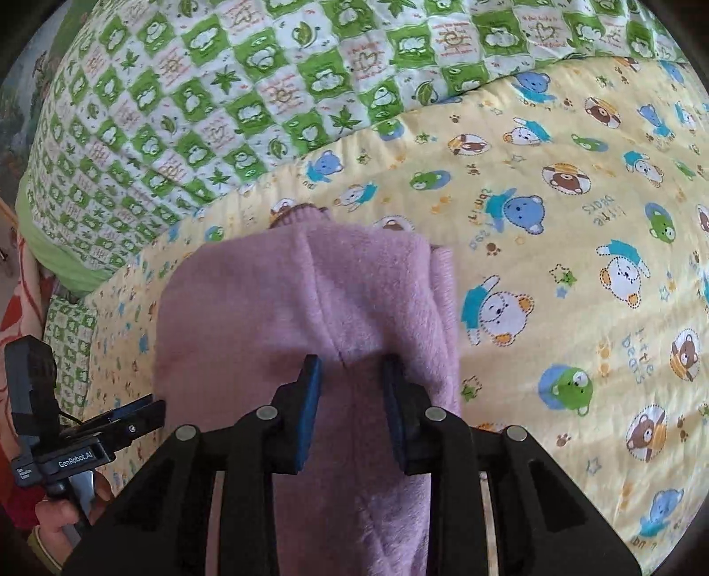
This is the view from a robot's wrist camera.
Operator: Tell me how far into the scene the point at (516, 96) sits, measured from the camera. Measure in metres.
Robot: 0.145 m.
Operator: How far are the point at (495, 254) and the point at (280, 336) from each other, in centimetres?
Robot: 11.7 cm.
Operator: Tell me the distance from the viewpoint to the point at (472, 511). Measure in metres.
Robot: 0.042 m.
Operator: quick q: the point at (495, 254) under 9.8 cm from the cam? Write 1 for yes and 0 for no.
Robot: 0
